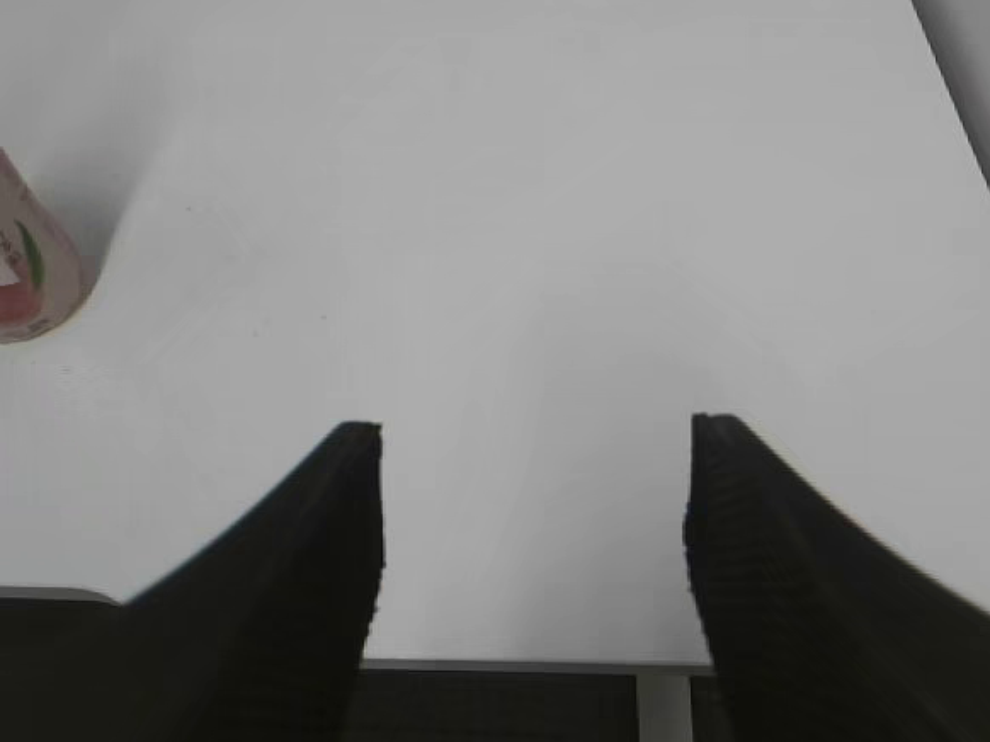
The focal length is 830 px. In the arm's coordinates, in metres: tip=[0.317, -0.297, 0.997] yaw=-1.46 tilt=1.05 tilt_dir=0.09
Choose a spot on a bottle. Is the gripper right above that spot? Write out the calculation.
Bottle: at (43, 290)
Going straight down, the gripper lands at: (502, 740)
Gap right in the image ≈ -0.218 m
Gap up in the image ≈ 0.188 m
Image right, in the arm's axes = (cos(yaw), sin(yaw)) = (cos(-1.46), sin(-1.46)) = (0.111, -0.994)
Image up, in the arm's axes = (-sin(yaw), cos(yaw)) = (0.994, 0.111)
Move = gap right × image right + gap up × image up = -0.218 × (0.111, -0.994) + 0.188 × (0.994, 0.111) = (0.163, 0.238) m
Goal = tip + move = (0.317, -0.297) + (0.163, 0.238) = (0.480, -0.059) m
Length of the move = √(0.163² + 0.238²) = 0.288 m
Lined up (within 0.02 m)? 0.288 ≥ 0.02, so no
